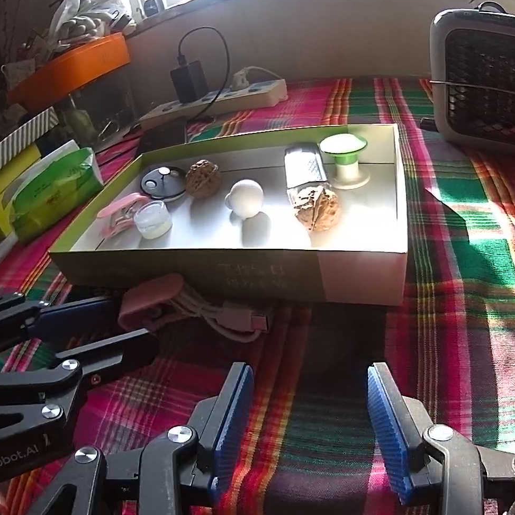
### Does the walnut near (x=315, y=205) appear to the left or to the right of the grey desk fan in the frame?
left

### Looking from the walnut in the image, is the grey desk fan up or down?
up

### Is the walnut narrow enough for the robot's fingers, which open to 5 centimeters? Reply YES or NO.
YES

